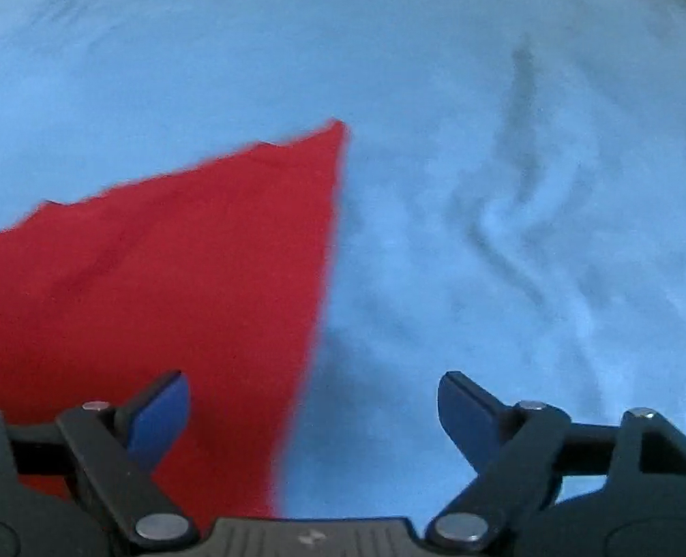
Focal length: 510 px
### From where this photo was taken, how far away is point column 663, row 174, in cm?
Approx. 21.0 cm.

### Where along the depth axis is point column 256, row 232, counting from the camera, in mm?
Approx. 219 mm.

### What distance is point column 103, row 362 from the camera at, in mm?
Approx. 188 mm.

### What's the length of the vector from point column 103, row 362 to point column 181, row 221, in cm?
Approx. 7.7 cm.

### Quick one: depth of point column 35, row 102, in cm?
Approx. 36.6 cm.

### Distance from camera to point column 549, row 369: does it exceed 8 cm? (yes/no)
Yes.

